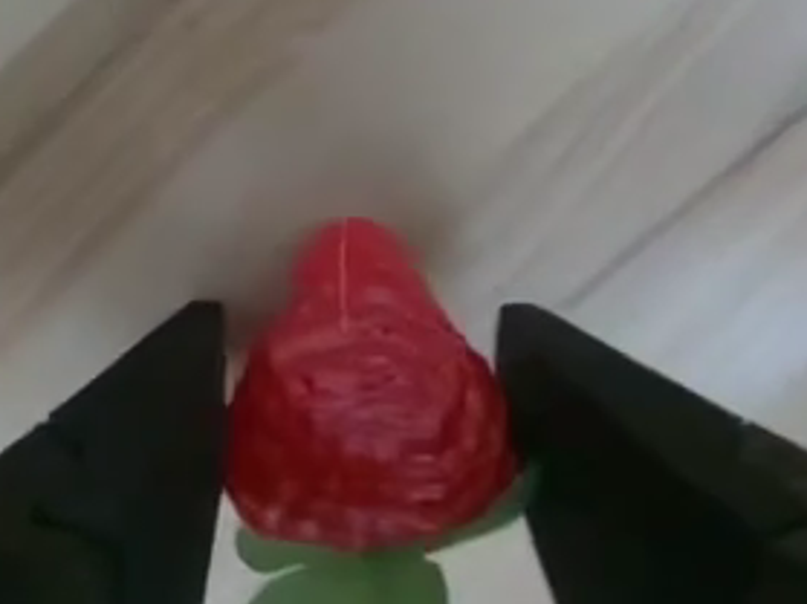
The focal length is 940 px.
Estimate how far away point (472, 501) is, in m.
0.091
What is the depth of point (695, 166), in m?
0.114
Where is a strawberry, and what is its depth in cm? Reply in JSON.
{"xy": [374, 466], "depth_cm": 9.1}
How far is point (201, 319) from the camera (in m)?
0.100
